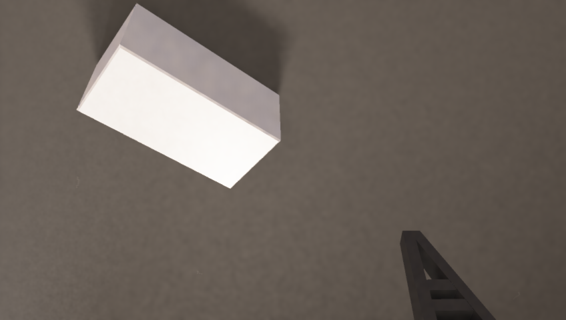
Depth check: which is nearer the camera, point x=294, y=102 or the block seen at x=182, y=100?
That's the block seen at x=182, y=100.
Please identify which of point x=520, y=209 and point x=368, y=117 is nearest the camera.
Point x=368, y=117 sits closer.
Depth to point x=215, y=184, please.
It's roughly 0.171 m from the lens.
Point x=167, y=209 — depth?
Estimated at 0.179 m.
